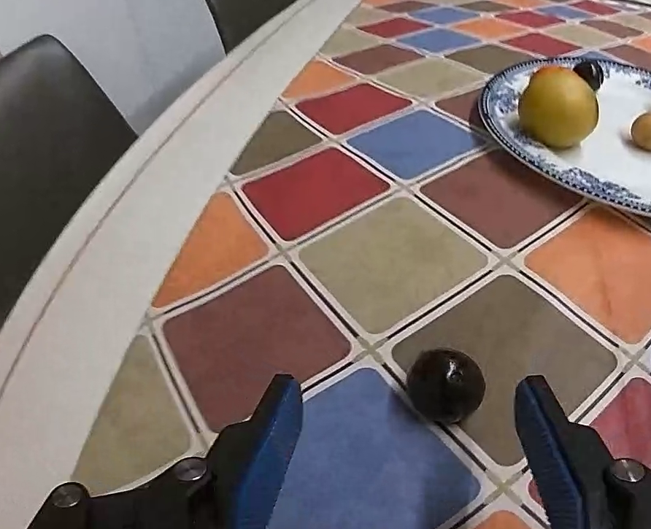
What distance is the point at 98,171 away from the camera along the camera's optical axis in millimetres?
668

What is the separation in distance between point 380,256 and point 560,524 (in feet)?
0.515

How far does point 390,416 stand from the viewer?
0.156 m

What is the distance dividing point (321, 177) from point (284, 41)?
0.304 metres

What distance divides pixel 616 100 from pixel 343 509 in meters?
0.338

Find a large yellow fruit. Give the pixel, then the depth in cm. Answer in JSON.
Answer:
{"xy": [557, 107], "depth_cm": 22.1}

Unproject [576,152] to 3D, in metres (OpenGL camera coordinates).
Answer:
(0.152, 0.071, -0.239)

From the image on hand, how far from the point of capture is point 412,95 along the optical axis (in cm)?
32.6

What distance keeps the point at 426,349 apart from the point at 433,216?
81mm

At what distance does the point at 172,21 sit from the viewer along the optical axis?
3.363ft

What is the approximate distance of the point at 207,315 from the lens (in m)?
0.208

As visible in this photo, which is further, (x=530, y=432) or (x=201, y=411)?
(x=201, y=411)

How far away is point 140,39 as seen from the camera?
0.934m

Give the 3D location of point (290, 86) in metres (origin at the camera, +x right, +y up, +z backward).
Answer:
(-0.035, 0.156, -0.376)

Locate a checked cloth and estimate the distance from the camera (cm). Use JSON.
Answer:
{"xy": [384, 247], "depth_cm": 21.7}

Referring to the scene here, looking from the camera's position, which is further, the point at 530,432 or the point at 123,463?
the point at 123,463

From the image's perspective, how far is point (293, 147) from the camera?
0.982 ft

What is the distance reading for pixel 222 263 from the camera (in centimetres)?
23.1

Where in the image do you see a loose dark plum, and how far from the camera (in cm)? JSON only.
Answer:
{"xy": [447, 386], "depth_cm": 14.0}
